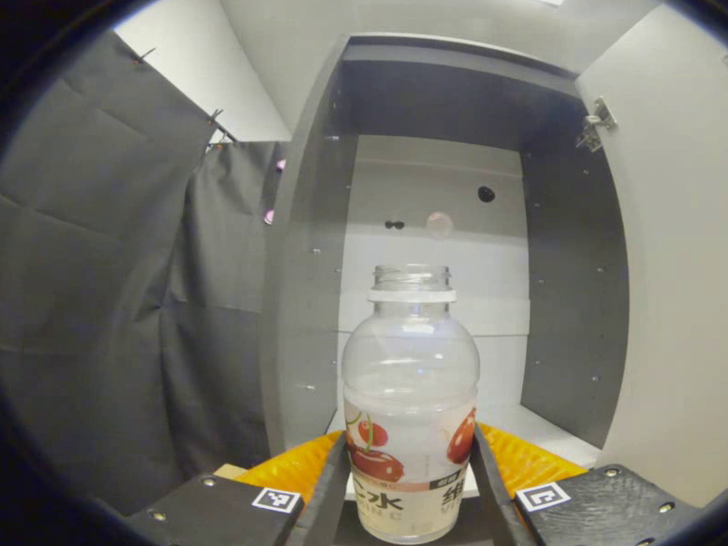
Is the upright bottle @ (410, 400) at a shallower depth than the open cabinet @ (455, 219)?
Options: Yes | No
Yes
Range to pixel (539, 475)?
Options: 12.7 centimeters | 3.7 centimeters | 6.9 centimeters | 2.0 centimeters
6.9 centimeters
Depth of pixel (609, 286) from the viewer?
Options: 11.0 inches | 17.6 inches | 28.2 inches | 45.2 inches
11.0 inches
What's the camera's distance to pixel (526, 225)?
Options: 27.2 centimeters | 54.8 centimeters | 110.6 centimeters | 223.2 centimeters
54.8 centimeters
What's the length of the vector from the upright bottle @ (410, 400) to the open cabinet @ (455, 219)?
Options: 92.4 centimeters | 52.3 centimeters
52.3 centimeters
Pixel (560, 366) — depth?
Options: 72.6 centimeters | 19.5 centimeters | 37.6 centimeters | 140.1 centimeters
37.6 centimeters
